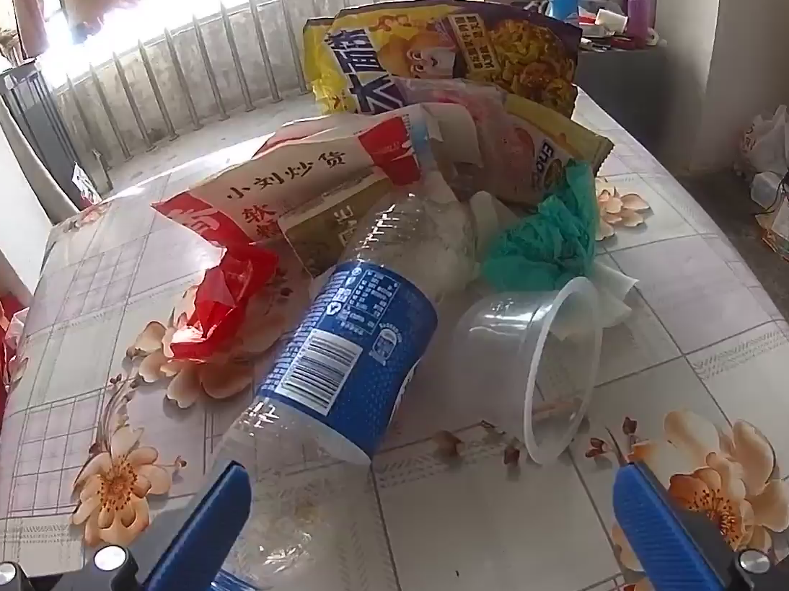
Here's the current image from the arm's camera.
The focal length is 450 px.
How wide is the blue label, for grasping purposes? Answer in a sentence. I'd estimate 5.7 centimetres.
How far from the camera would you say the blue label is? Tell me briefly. About 19.9 centimetres from the camera.
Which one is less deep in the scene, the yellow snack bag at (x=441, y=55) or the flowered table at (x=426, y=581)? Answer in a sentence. The nearer one is the flowered table.
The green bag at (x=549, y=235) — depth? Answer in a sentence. I'd estimate 24.8 centimetres.
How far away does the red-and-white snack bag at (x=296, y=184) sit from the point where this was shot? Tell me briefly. Depth: 26.4 centimetres.
